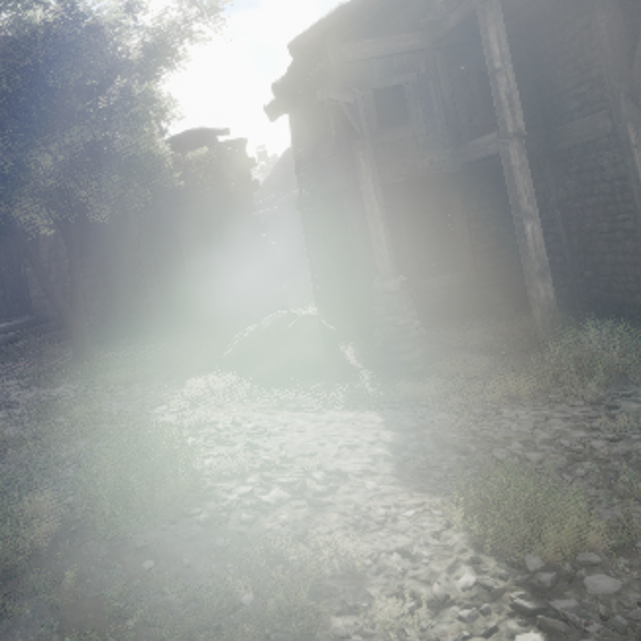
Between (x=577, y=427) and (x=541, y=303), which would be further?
(x=541, y=303)

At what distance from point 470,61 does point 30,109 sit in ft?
35.8

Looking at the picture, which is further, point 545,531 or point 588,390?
point 588,390

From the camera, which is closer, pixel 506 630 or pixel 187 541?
pixel 506 630

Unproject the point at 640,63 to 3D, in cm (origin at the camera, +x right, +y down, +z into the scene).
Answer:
(561, -458, 1103)

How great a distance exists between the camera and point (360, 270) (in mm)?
13685

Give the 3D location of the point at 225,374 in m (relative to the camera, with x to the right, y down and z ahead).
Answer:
(-1.79, 0.91, 11.88)

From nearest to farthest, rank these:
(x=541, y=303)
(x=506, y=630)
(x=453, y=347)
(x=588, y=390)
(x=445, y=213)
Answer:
(x=506, y=630) → (x=588, y=390) → (x=541, y=303) → (x=453, y=347) → (x=445, y=213)

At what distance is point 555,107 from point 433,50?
2.89m

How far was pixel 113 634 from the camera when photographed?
5003 mm

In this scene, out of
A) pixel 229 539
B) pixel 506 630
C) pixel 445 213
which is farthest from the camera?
pixel 445 213

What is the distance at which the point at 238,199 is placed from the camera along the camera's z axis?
23388mm

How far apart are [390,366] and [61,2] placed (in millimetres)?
10803

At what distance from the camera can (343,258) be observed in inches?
624

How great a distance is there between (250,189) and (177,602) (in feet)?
63.4

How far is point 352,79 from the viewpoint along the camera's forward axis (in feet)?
43.6

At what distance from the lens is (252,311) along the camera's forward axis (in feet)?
79.4

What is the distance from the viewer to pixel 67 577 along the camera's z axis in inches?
219

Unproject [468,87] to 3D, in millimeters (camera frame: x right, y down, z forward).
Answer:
(3320, -5266, 13757)

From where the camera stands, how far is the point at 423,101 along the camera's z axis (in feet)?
44.7

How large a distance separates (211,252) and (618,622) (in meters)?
17.2

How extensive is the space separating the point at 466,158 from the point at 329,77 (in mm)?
3423

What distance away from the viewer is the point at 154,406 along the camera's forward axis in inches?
421
